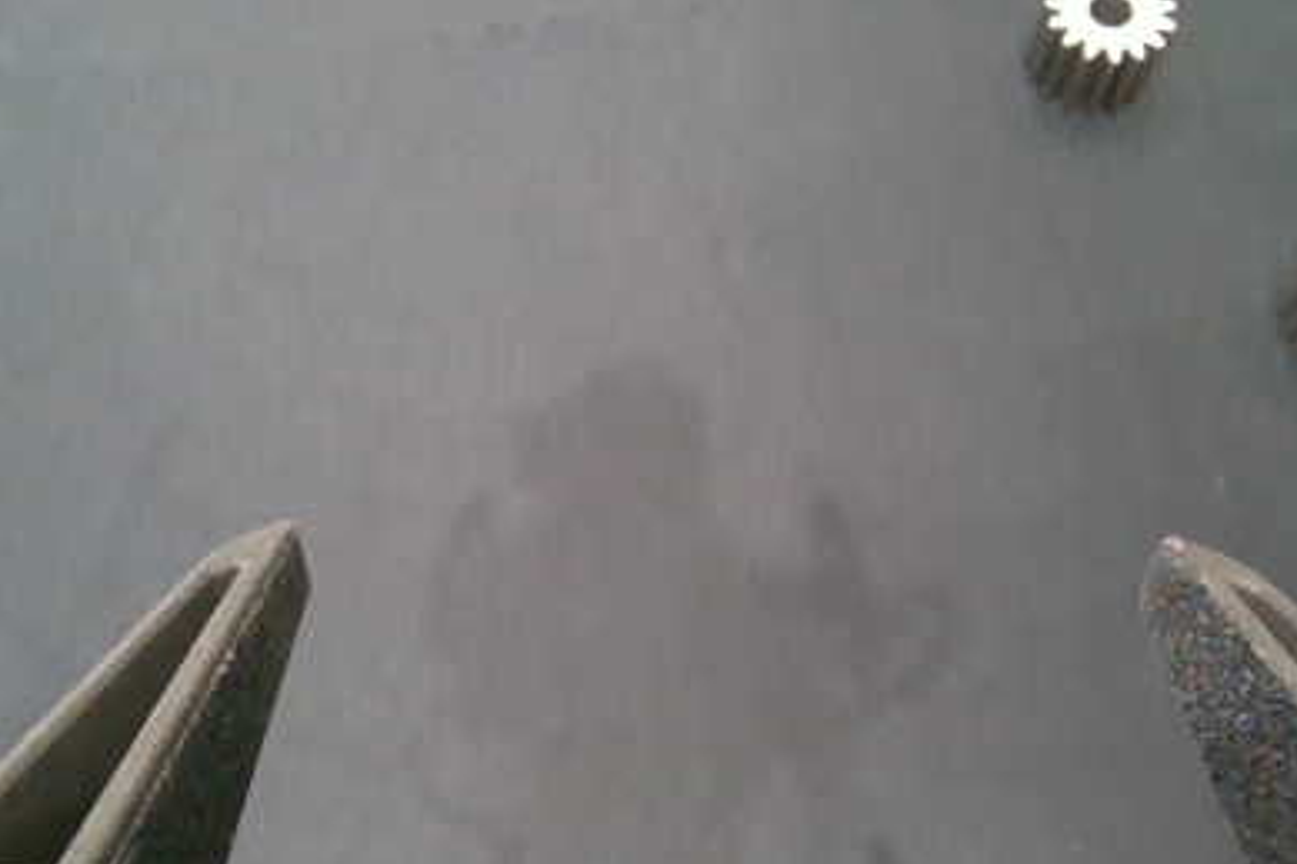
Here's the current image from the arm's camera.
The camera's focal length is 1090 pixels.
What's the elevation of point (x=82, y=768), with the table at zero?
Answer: 24 cm
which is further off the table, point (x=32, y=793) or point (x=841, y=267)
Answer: point (x=32, y=793)
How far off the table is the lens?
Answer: 33 cm
